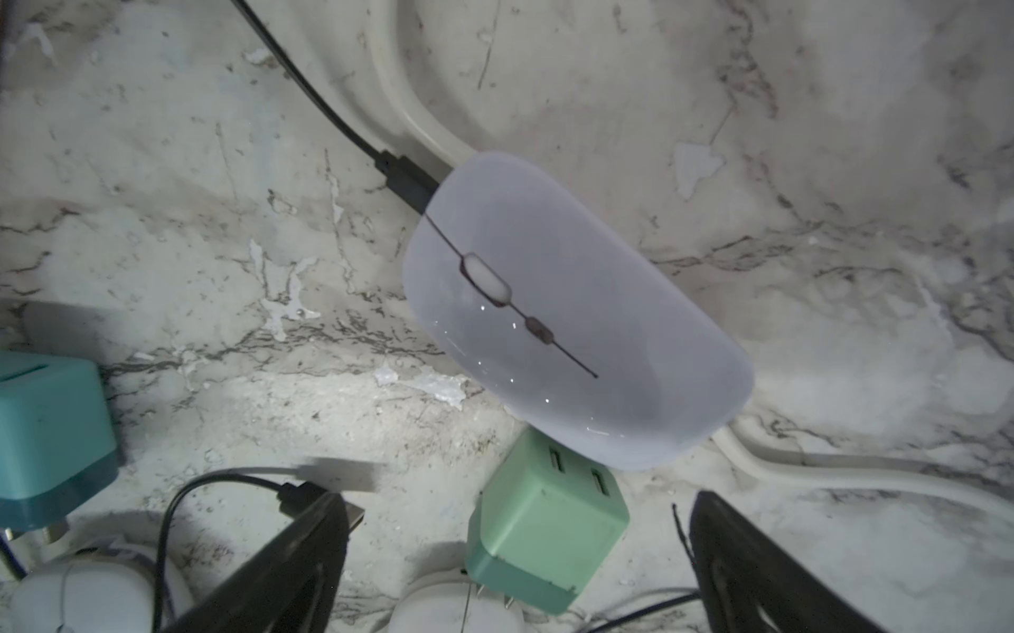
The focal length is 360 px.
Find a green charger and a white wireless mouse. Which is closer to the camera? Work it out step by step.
Green charger: pixel (544, 542), depth ≈ 11.1 cm
White wireless mouse: pixel (571, 311), depth ≈ 9.0 cm
Compare the depths: 9.0 < 11.1
Closer to the camera: white wireless mouse
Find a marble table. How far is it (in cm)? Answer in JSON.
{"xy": [219, 219], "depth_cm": 10.9}
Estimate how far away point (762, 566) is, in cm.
7.2
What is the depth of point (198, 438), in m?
0.129
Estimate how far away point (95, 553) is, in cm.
13.4
